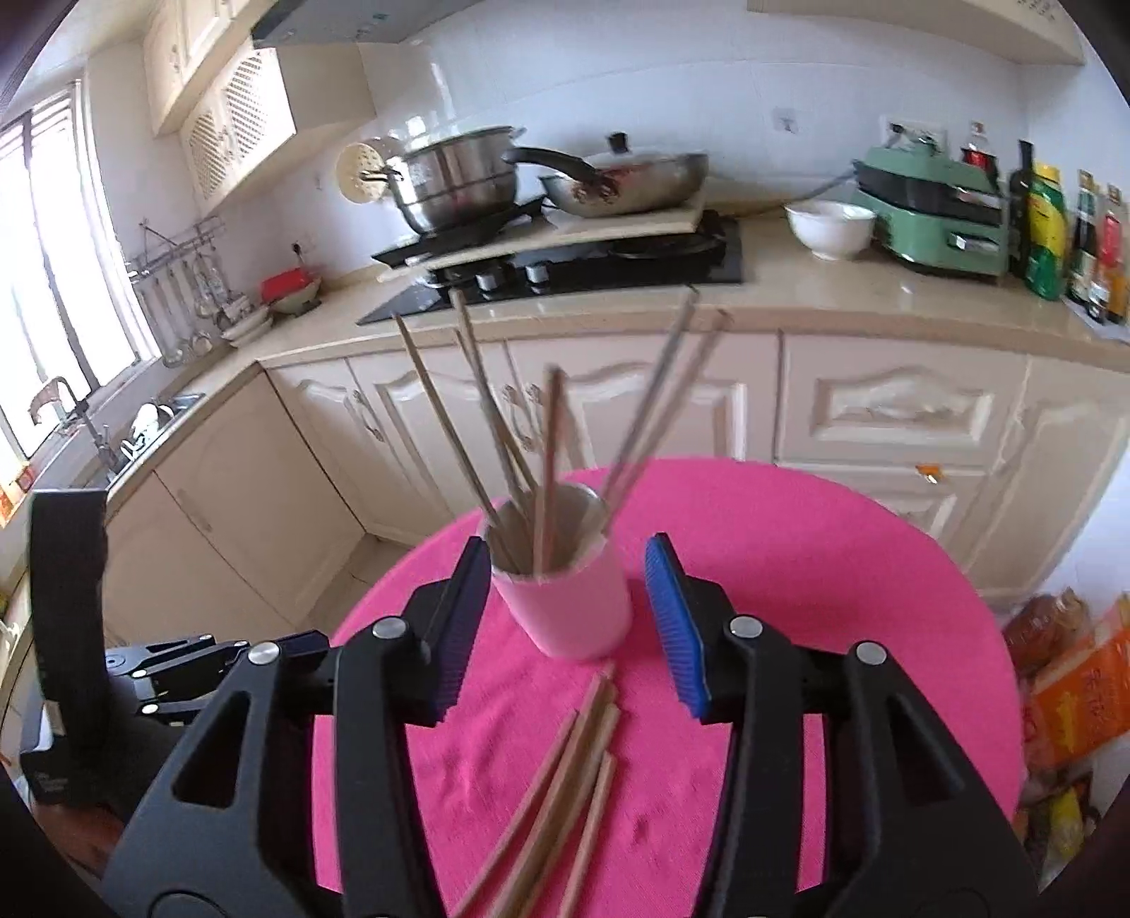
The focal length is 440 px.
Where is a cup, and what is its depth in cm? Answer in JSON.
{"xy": [574, 613], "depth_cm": 24.6}
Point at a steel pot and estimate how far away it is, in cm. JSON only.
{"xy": [618, 180], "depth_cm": 59.4}
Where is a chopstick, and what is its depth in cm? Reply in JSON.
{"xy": [508, 556], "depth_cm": 26.1}
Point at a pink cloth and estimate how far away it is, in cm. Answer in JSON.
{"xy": [802, 553], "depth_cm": 30.6}
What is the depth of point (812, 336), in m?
0.482
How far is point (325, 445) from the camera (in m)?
1.102
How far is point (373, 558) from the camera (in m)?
1.376
